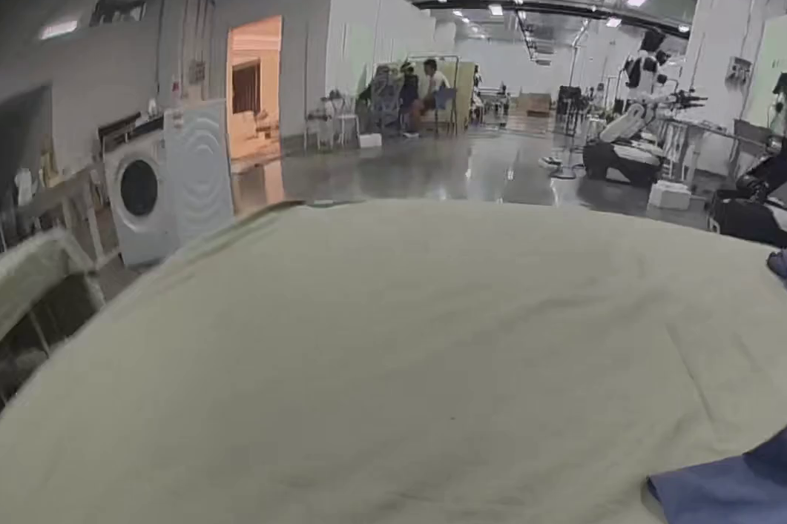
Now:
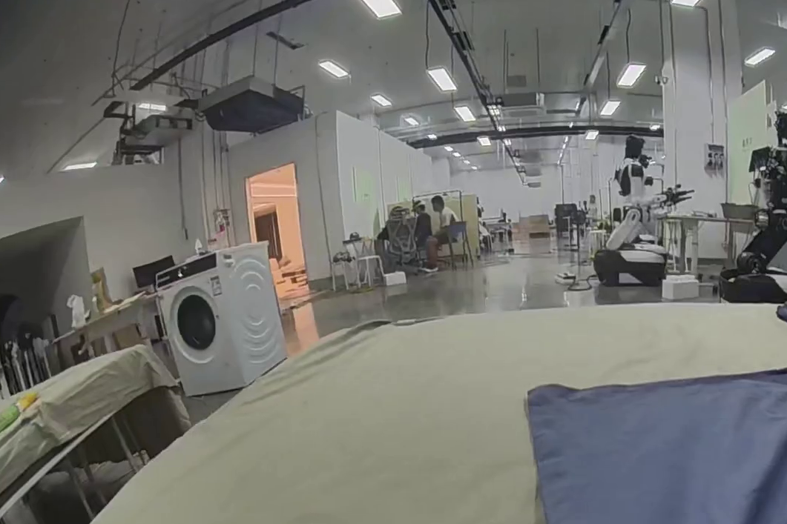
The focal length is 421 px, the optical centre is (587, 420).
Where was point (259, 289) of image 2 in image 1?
[210, 151]
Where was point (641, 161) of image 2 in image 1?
[657, 56]
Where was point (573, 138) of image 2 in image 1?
[592, 22]
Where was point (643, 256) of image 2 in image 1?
[638, 154]
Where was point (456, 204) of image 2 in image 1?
[450, 70]
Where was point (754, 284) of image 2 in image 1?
[749, 211]
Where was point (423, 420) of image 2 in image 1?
[257, 375]
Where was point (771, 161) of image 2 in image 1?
out of view
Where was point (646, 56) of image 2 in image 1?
out of view
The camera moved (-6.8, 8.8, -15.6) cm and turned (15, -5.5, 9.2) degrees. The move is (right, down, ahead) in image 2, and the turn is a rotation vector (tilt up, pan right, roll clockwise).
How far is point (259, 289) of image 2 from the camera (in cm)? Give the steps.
In image 1: (210, 151)
Lens distortion: too large to triangulate
Estimated depth ≈ 206.9 cm
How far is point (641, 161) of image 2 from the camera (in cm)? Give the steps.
In image 1: (657, 56)
Lens distortion: too large to triangulate
Estimated depth ≈ 379.2 cm
